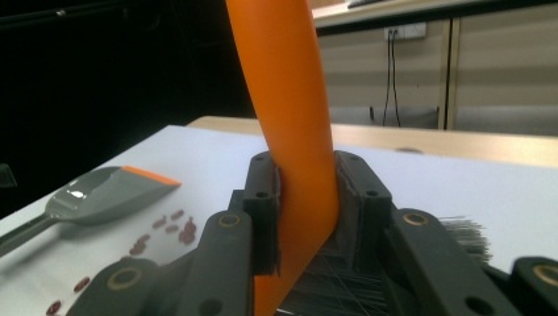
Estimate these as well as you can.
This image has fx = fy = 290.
Tell me how far into the scene pixel (354, 41) sits, measured from the camera. Give it in feet. No need to be exact.
Answer:
5
Depth-wise, which is further back, the dustpan located at (105, 191) or pixel (448, 75)?
Answer:
pixel (448, 75)
Can you tell how far pixel (186, 79) is from the camera? Give it in feet. No need to be exact.
Answer:
5
depth of pixel (132, 67)
Give it in feet. No need to be exact.
Answer:
5
